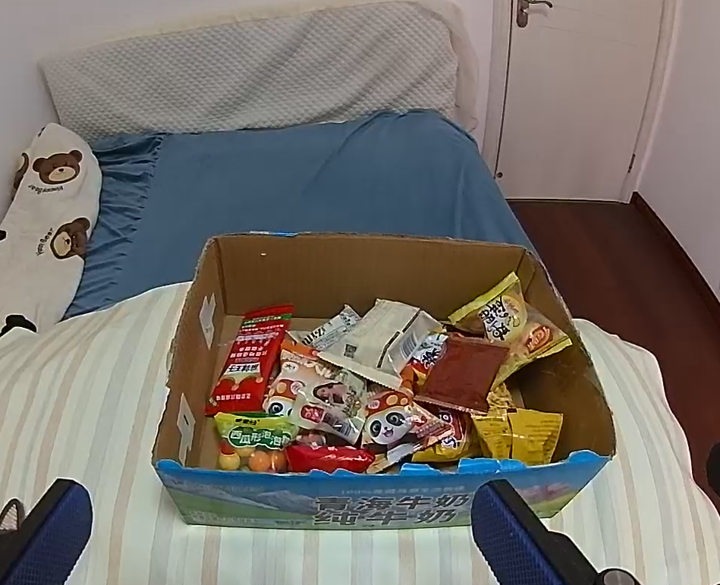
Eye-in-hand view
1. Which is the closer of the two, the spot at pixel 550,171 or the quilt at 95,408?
For the spot at pixel 550,171 versus the quilt at 95,408, closer to the camera is the quilt at 95,408.
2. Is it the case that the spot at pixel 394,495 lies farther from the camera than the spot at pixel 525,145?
no
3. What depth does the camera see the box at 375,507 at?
The distance from the camera to the box at 375,507 is 0.308 m.
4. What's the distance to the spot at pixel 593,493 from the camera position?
Along the camera's viewing axis, the spot at pixel 593,493 is 0.388 m out.
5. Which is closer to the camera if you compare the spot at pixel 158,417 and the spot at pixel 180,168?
When the spot at pixel 158,417 and the spot at pixel 180,168 are compared by distance to the camera, the closer is the spot at pixel 158,417.
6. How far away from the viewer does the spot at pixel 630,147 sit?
Relative to the camera, the spot at pixel 630,147 sits at a depth of 1.998 m.
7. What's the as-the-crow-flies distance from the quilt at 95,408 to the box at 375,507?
The 3D distance between the quilt at 95,408 and the box at 375,507 comes to 0.294 m.
